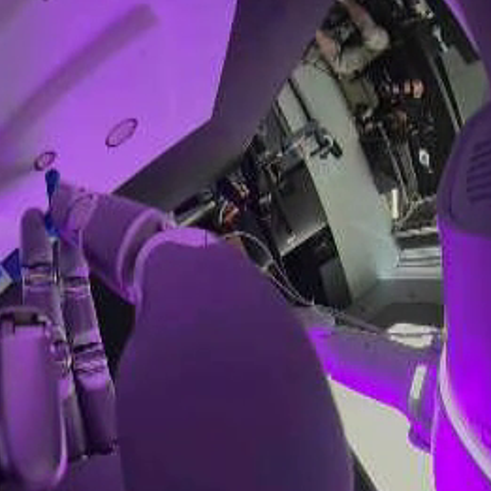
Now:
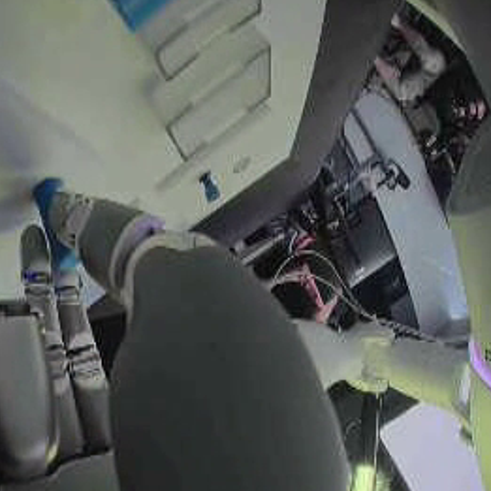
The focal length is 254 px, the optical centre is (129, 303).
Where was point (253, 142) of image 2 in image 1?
[136, 92]
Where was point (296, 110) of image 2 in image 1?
[217, 41]
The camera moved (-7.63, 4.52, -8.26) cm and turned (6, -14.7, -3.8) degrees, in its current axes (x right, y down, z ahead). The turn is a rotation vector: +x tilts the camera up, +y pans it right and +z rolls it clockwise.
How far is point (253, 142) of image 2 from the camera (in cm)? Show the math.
Match in image 1: (136, 92)
Lens distortion: too large to triangulate
Depth by eye ≈ 20.6 cm
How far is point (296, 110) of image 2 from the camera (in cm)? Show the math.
Match in image 1: (217, 41)
Lens distortion: too large to triangulate
Depth by eye ≈ 19.2 cm
